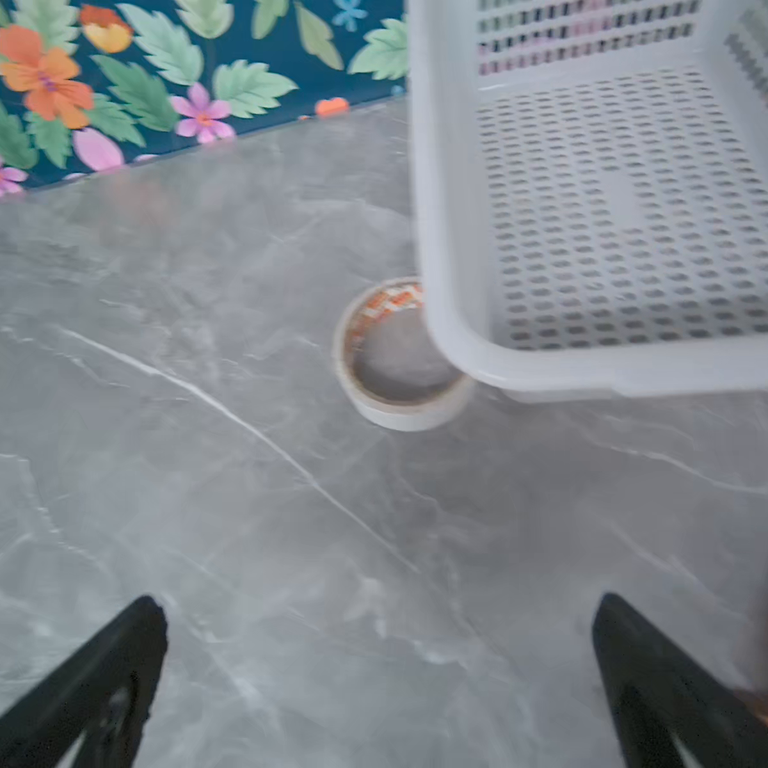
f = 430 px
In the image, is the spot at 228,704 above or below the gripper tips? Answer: Below.
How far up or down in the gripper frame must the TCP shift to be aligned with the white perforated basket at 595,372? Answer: Up: 24 mm.
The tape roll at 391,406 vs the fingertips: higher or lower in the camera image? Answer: Higher.
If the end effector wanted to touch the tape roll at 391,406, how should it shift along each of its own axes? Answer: Right: 13 mm, down: 36 mm and forward: 143 mm.
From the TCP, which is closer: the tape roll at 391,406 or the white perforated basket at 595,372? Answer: The white perforated basket.
